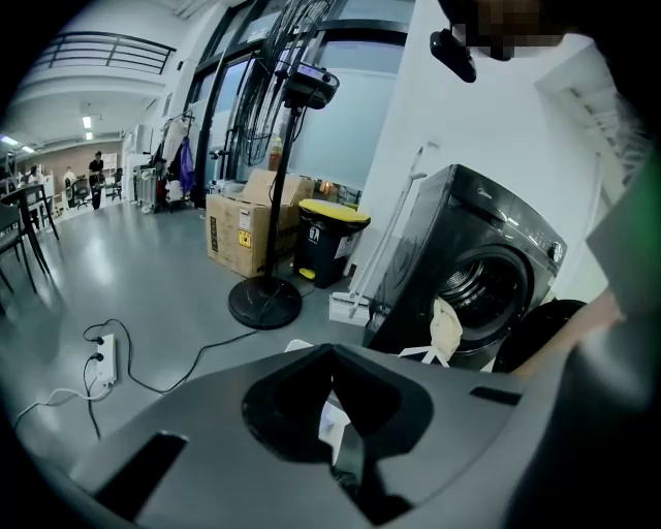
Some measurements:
I'd like the distance from the camera to the spot at pixel (271, 259).
Answer: 28.9 inches
Is the separation between the spot at pixel (226, 235) and the camera under 50 inches?
Answer: yep
Estimate the camera's range to the spot at pixel (252, 178).
Answer: 44.0 inches
How far is it from the spot at pixel (378, 221) over to the spot at pixel (307, 342)?
Answer: 36.6 inches
Give me the range from the camera to the spot at pixel (369, 237).
Answer: 45.4 inches
If I'm looking through this camera, how far away is the spot at pixel (223, 142)?
Answer: 60.8 inches
Straight-line distance, the spot at pixel (223, 142) to the spot at pixel (252, 178)?
Answer: 52.3 inches
Compute the depth of the spot at pixel (307, 342) in camera coordinates.
Answer: 27.8 inches
